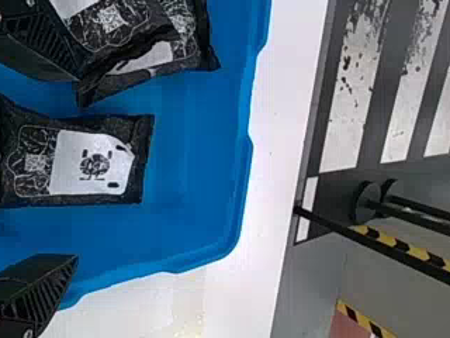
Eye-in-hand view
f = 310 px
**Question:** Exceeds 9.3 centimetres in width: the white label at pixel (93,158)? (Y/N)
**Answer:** N

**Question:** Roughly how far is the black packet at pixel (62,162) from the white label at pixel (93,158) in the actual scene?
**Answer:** Approximately 2.4 centimetres

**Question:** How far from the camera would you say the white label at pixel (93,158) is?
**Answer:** Approximately 24.6 centimetres

